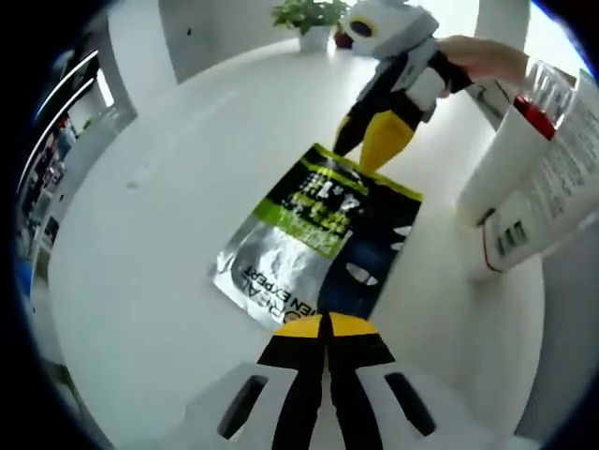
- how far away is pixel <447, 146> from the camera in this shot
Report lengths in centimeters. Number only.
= 21.1
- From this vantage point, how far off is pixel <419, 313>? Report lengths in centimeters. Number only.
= 11.8
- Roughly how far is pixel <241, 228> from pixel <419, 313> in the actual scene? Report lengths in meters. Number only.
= 0.152
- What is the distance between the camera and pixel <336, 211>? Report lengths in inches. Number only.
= 6.2
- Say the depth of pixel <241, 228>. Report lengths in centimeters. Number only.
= 15.6
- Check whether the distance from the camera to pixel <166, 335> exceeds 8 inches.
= no
